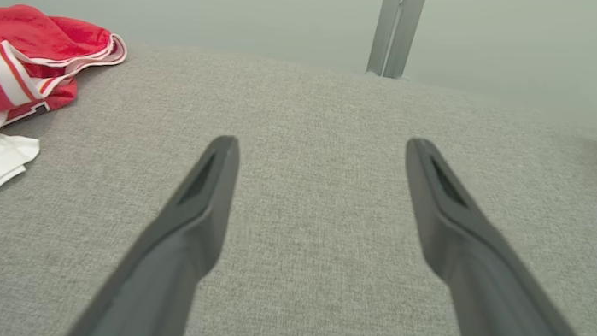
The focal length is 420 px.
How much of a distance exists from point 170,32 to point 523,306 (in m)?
0.85

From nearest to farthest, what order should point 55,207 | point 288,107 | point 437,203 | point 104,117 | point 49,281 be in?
point 437,203
point 49,281
point 55,207
point 104,117
point 288,107

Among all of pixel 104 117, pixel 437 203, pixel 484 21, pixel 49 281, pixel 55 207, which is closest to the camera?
pixel 437 203

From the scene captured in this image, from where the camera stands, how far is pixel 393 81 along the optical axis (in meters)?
0.47

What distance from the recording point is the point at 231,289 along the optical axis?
231mm

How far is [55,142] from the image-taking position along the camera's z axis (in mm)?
306

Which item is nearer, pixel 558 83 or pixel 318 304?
pixel 318 304

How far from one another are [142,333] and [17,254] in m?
0.21

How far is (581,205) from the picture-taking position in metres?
0.32

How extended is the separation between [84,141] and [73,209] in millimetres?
71

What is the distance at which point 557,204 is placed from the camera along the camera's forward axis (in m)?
0.32

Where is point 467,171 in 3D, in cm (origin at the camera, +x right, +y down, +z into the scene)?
(13.7, 0.3, 33.4)

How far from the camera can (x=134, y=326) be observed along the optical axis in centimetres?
6.4

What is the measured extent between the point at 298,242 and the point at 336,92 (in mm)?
209

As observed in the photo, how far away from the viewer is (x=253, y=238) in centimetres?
25.6

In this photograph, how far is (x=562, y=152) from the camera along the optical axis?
1.261 feet

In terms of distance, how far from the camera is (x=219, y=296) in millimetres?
227

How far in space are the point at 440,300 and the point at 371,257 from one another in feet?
0.15

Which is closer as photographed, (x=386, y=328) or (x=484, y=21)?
(x=386, y=328)

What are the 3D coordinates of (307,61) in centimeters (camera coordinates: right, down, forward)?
(1.9, -21.4, 82.4)

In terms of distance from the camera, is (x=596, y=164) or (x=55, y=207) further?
(x=596, y=164)

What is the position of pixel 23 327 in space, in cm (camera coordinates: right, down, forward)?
(-13.0, 7.6, 20.3)

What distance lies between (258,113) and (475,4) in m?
0.58
